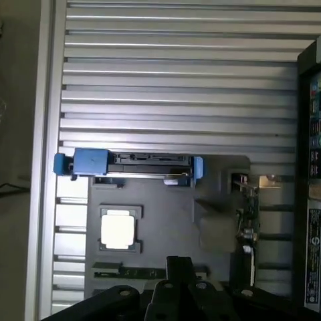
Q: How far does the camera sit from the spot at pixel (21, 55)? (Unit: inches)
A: 49.7 in.
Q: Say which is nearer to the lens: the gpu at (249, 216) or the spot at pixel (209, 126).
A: The gpu at (249, 216).
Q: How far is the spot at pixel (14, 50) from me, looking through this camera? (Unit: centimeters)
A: 126.6 cm.
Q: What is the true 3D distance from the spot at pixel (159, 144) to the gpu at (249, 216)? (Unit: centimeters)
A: 15.1 cm.
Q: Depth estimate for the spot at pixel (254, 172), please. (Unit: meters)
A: 0.361 m.
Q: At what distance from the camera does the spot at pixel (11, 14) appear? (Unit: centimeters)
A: 127.8 cm.
